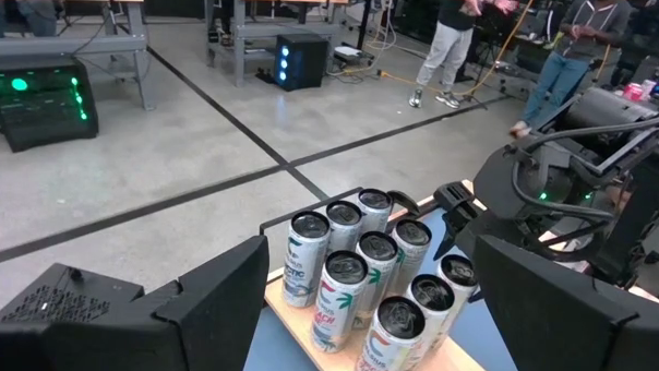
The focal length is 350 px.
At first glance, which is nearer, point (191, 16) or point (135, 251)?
point (135, 251)

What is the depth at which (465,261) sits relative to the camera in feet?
1.455

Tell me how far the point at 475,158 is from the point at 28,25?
3.261m

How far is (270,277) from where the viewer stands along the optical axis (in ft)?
1.966

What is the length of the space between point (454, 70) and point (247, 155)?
2.155m

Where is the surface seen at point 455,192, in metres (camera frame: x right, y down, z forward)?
(0.157, 0.009, 0.434)

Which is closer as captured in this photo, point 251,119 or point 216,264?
point 216,264

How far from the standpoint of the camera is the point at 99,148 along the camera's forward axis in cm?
231.2

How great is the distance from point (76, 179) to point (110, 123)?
2.258 feet

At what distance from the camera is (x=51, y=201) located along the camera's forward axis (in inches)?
73.83

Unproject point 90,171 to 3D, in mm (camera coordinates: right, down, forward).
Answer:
(-1415, -80, 2113)

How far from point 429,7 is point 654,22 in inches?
96.42

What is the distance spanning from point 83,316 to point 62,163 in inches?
67.21

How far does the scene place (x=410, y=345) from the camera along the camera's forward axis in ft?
1.220

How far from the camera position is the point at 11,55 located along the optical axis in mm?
2094

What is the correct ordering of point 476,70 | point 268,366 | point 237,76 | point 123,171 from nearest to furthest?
point 268,366 < point 123,171 < point 237,76 < point 476,70

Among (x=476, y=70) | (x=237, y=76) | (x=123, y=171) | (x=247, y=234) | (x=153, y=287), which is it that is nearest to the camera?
(x=153, y=287)

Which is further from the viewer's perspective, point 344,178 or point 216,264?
point 344,178

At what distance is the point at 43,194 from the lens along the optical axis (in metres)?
1.907

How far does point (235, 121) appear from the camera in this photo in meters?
2.813

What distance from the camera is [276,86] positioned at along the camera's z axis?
3.502 m

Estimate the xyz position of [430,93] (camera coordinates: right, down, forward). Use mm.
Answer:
(1109, -1011, 3852)

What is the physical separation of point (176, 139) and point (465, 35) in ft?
8.274
